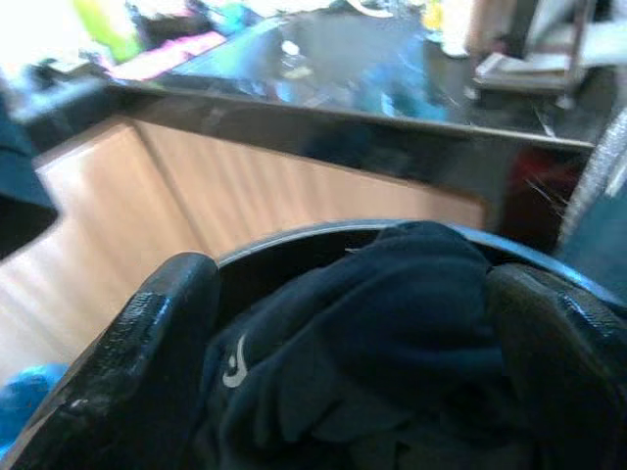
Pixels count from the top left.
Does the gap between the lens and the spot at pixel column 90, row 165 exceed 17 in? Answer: Yes
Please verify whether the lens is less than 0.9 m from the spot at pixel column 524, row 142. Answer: Yes
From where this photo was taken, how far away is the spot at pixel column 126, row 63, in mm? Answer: 1116 mm
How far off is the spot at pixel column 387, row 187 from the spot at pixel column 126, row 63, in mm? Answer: 929 mm
